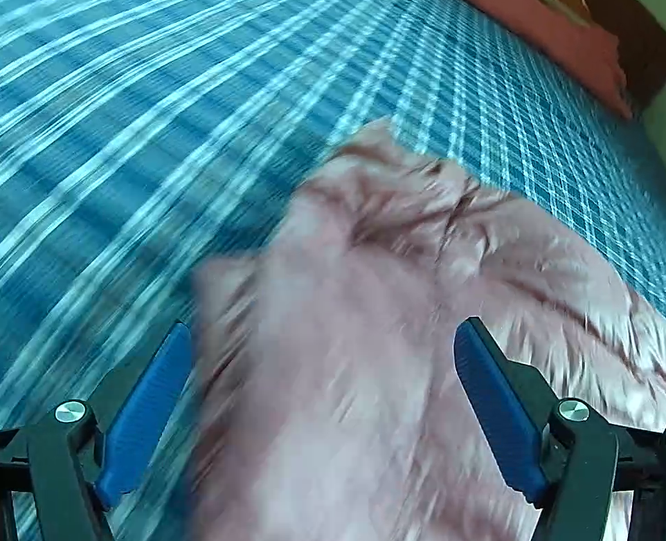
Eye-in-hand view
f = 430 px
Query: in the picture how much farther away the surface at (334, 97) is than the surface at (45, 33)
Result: 11.8cm
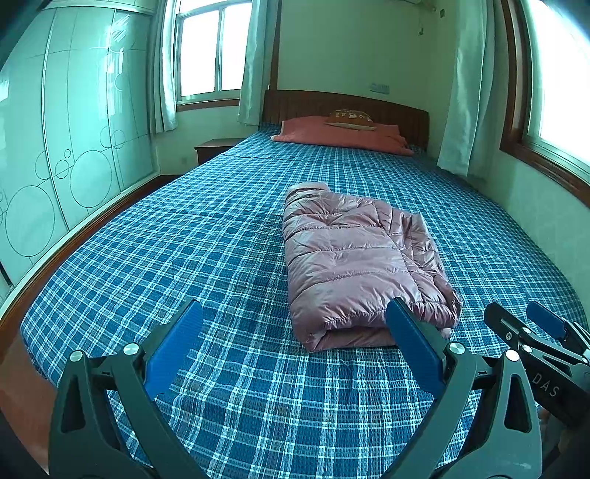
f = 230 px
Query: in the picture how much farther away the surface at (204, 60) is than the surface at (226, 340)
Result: 137.7cm
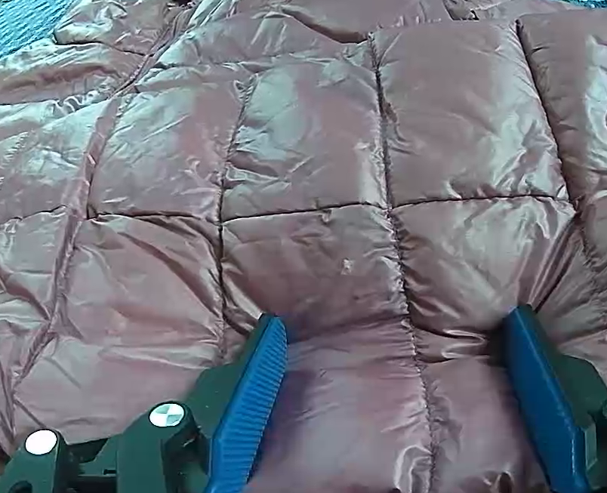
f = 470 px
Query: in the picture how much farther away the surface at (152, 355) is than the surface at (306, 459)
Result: 2.6cm
